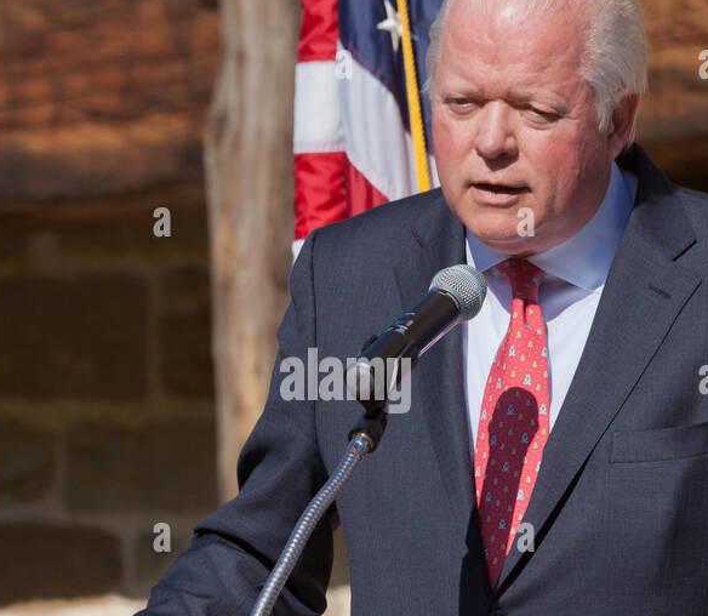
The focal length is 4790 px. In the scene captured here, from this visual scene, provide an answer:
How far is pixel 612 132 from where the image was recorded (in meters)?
5.11

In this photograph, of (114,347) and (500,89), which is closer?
(500,89)

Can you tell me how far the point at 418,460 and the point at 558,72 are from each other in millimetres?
475

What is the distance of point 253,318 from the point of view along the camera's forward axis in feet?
27.5

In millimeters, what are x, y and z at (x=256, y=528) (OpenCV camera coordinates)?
(-107, 240, 5230)

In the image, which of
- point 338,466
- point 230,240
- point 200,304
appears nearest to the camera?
point 338,466

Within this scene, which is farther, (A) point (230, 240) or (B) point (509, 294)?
(A) point (230, 240)

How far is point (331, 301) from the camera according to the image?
5471 millimetres

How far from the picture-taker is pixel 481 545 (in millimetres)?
5042

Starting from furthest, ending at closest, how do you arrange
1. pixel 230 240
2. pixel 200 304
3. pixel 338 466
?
pixel 200 304
pixel 230 240
pixel 338 466

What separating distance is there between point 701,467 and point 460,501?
0.27 metres

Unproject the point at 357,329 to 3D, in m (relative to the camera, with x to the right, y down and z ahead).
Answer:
(0.00, 0.02, 5.39)

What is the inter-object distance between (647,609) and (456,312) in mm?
532

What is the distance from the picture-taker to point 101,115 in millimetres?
9028

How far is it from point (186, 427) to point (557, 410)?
20.9 ft

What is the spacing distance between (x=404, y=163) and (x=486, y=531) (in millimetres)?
2867

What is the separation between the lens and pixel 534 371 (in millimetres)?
5098

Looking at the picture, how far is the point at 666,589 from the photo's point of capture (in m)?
4.94

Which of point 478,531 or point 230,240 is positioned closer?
point 478,531

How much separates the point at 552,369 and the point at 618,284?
130mm

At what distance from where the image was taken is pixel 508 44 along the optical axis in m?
4.90

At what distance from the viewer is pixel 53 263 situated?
11.7m

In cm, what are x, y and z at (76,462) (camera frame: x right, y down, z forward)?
(-67, 37, 1160)
